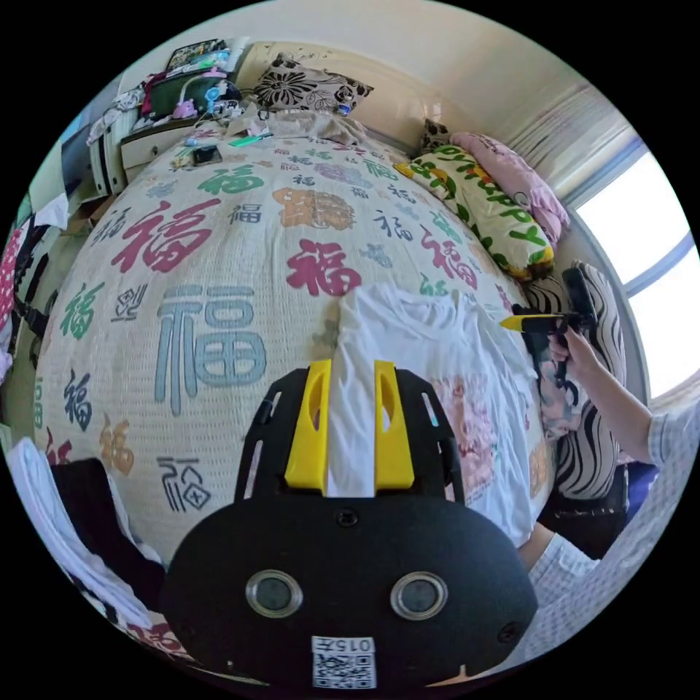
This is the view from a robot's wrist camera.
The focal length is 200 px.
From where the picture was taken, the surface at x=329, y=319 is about 13.3 in away.
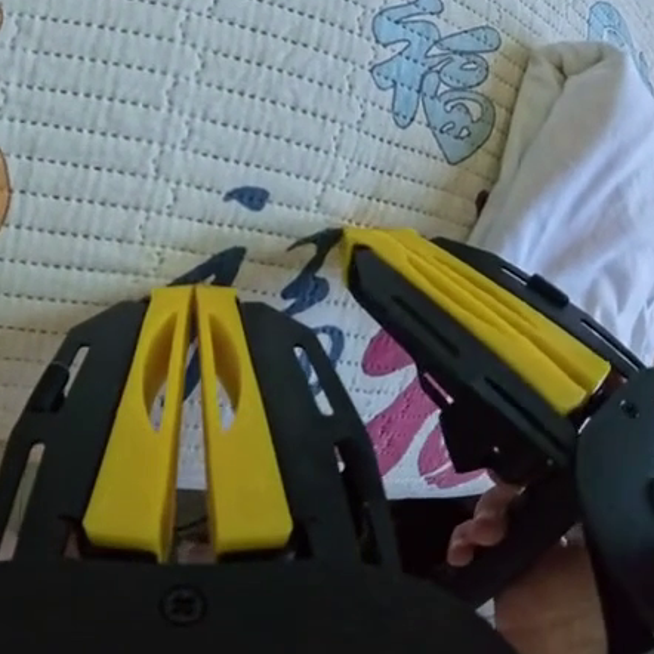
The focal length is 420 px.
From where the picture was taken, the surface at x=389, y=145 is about 8.3 in away.
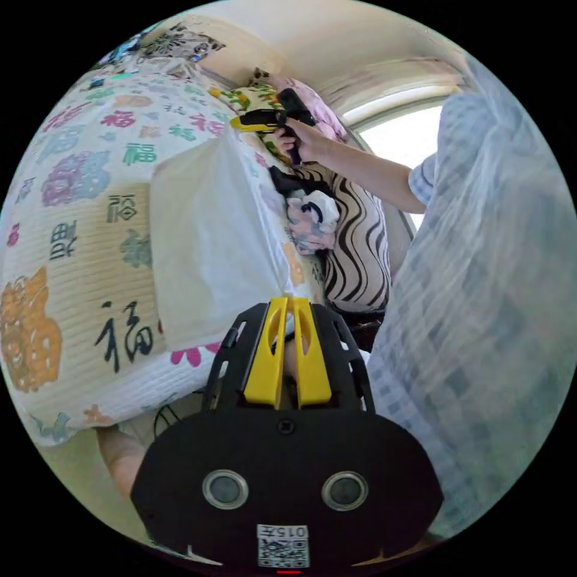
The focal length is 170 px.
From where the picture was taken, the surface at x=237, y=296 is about 16.7 in away.
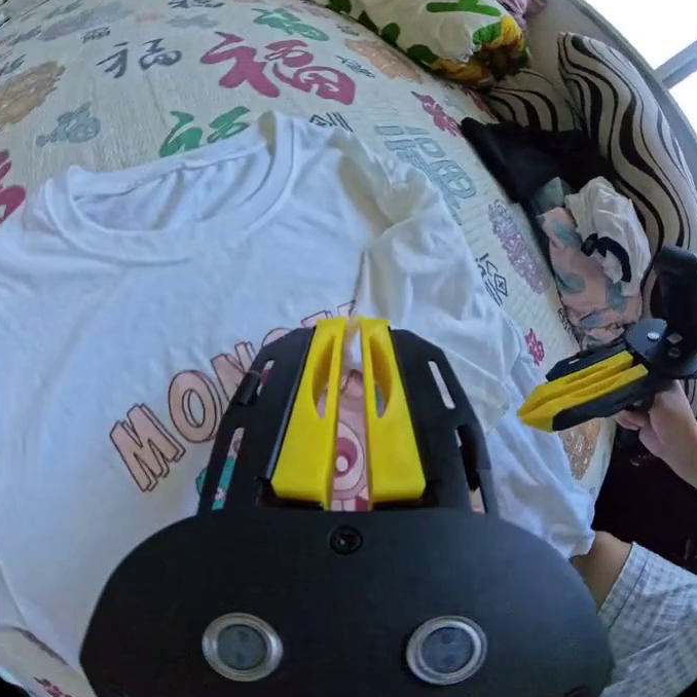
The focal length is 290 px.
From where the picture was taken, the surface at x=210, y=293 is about 7.7 in away.
